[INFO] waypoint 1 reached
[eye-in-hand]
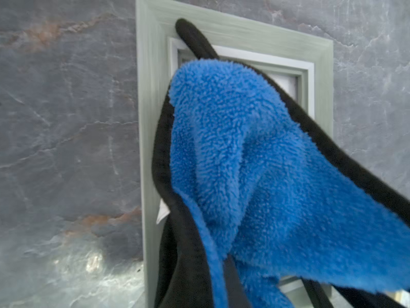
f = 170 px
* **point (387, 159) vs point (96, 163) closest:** Point (96, 163).
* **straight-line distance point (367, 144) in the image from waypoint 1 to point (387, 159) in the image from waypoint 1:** 3.9 centimetres.
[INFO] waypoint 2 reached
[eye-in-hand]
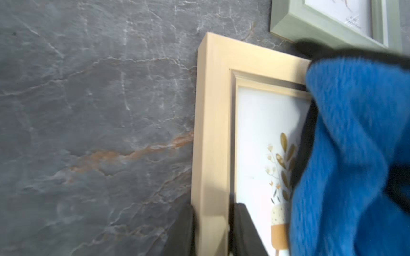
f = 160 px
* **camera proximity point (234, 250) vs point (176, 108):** Point (234, 250).
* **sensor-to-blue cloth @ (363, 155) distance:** 8.5 centimetres.
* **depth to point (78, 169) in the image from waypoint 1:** 9.5 centimetres.
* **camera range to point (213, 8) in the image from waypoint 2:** 11.6 centimetres.
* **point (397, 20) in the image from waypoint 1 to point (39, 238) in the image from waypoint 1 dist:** 36.6 centimetres.
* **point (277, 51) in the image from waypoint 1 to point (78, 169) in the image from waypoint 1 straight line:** 15.9 centimetres.
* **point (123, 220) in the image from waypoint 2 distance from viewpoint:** 9.1 centimetres.
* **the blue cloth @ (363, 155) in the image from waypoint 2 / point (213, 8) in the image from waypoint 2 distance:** 12.8 centimetres.
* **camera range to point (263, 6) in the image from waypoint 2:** 13.1 centimetres.
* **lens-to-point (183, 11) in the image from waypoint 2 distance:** 10.9 centimetres.
